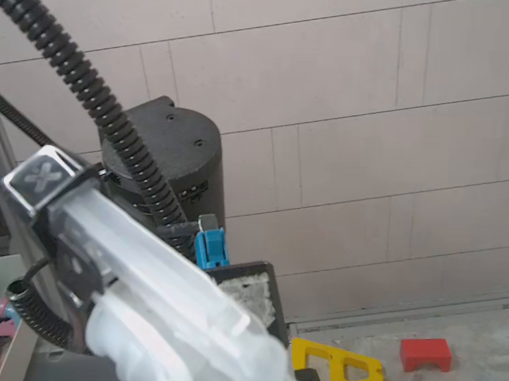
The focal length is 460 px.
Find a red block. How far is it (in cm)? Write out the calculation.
Position in the image: (427, 356)
Opposite edges: (400, 355), (452, 355)
Apparent span = 452 − 400 = 52 px
Real span ≈ 6.7 cm
Distance = focal length × real span ÷ apparent span = 460 × 6.7 ÷ 52 = 59.3 cm
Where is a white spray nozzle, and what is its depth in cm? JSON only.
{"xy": [190, 363], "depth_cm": 8.8}
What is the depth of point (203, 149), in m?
0.21
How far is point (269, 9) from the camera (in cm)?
56.4
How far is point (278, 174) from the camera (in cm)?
67.1
